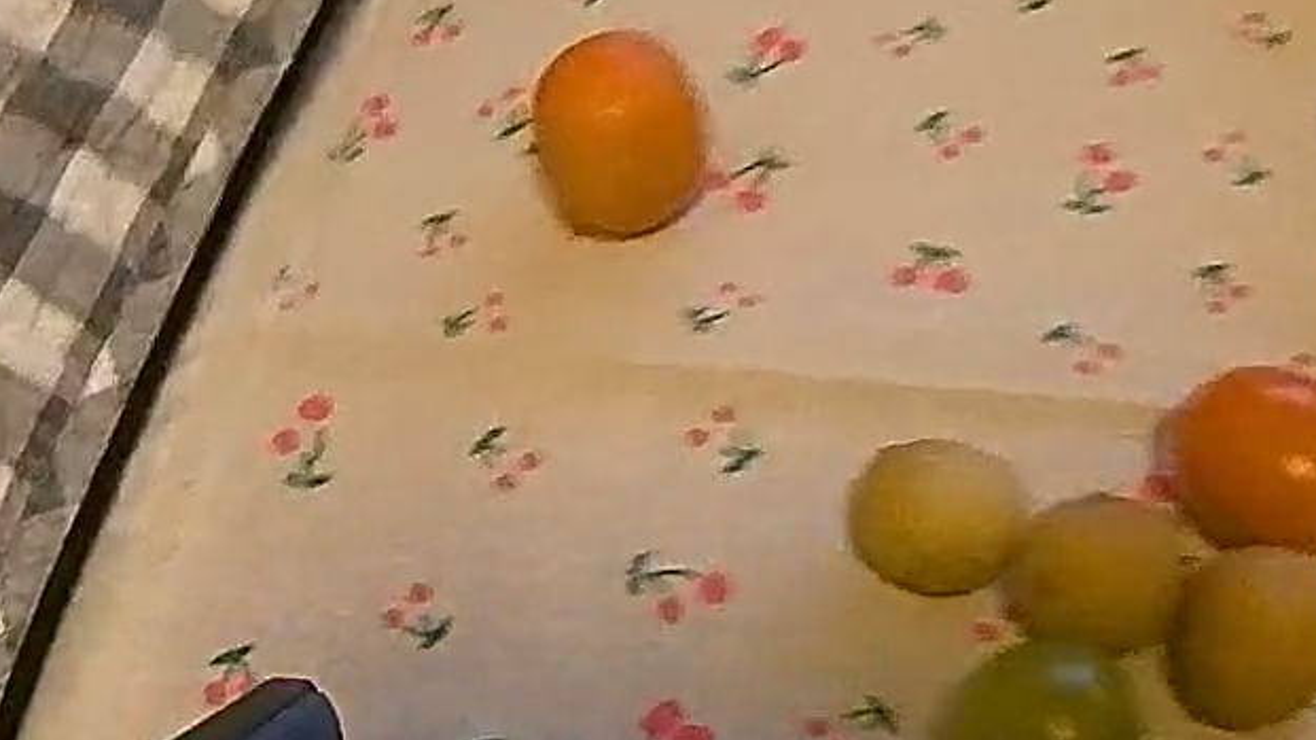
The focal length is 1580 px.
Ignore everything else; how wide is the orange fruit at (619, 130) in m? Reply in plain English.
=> To grasp the orange fruit at (619, 130), the gripper must open about 0.033 m.
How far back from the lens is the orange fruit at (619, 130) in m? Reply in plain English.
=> The range from the camera to the orange fruit at (619, 130) is 0.293 m.
